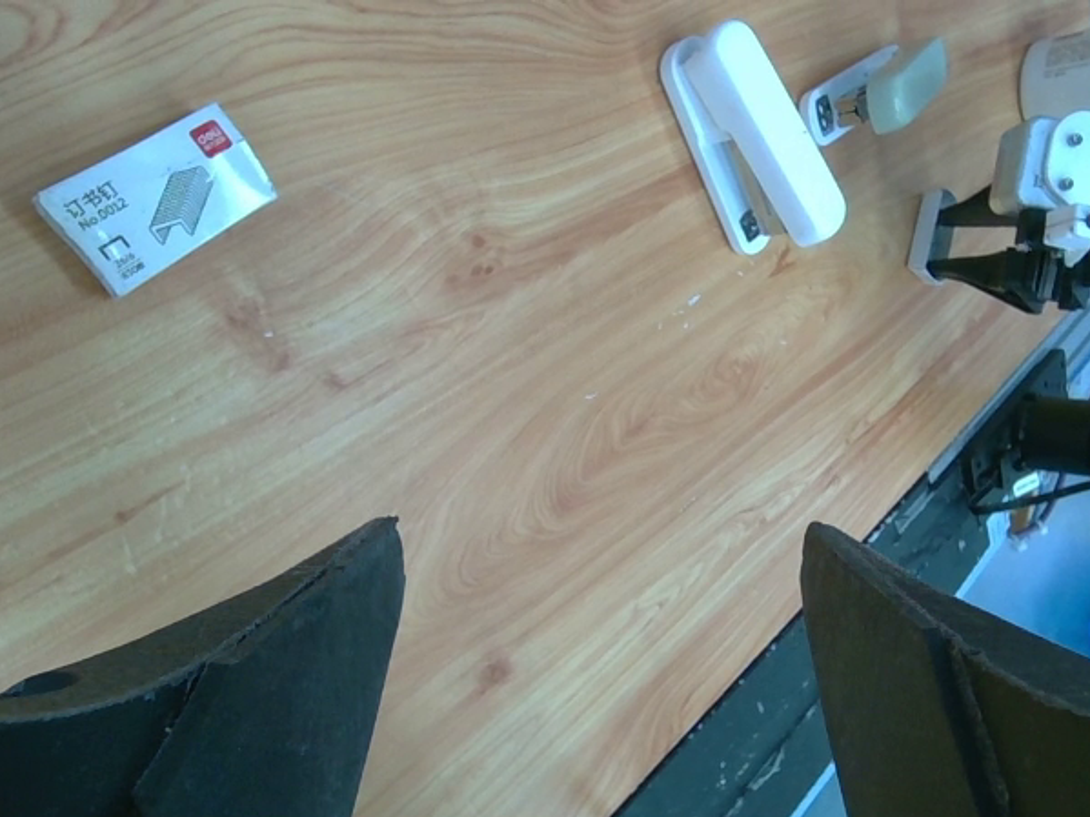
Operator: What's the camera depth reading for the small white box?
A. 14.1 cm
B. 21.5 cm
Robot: B. 21.5 cm
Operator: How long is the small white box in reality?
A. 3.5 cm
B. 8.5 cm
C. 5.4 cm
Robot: C. 5.4 cm
